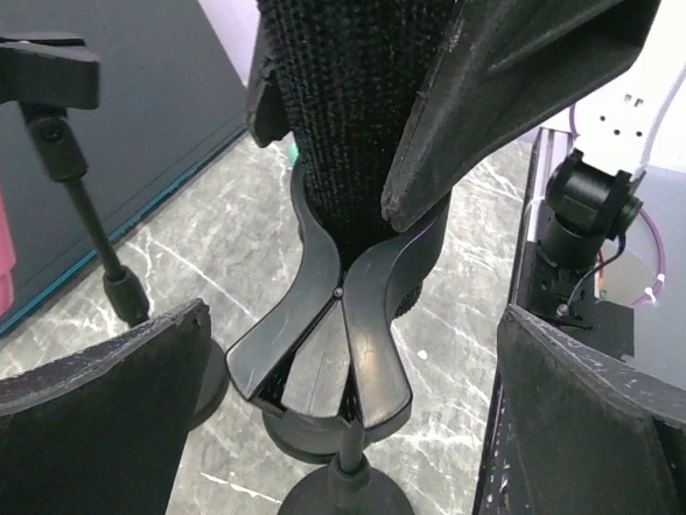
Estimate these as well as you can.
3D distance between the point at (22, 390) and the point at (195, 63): 65.7 cm.
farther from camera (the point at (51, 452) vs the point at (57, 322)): The point at (57, 322).
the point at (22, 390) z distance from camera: 8.4 cm.
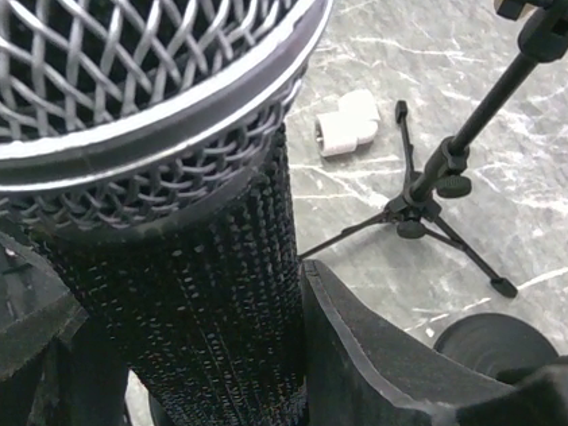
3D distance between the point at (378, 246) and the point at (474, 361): 12.0 cm.
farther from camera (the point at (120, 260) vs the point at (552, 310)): The point at (552, 310).
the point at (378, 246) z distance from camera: 52.2 cm.
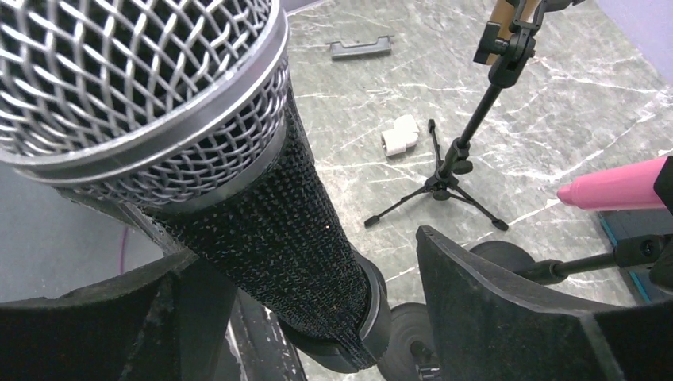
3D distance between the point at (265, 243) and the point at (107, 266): 53.5 cm.
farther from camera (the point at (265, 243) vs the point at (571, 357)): The point at (265, 243).
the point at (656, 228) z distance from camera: 41.7 cm.
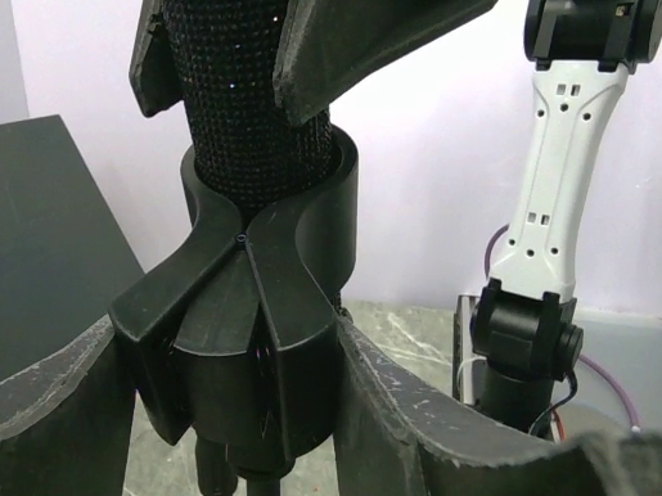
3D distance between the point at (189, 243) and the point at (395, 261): 72.4 cm.
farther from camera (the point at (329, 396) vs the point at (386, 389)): The point at (329, 396).
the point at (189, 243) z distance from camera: 13.1 cm.
